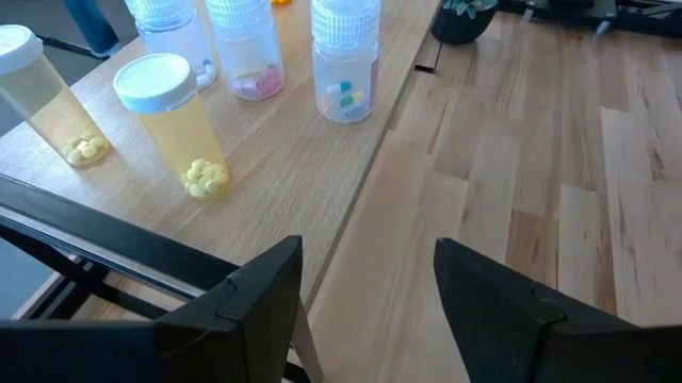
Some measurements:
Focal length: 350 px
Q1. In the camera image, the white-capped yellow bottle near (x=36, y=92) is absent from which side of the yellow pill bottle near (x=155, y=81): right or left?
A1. Right.

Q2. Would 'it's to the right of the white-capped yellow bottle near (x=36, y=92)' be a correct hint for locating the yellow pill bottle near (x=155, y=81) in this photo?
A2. Yes.

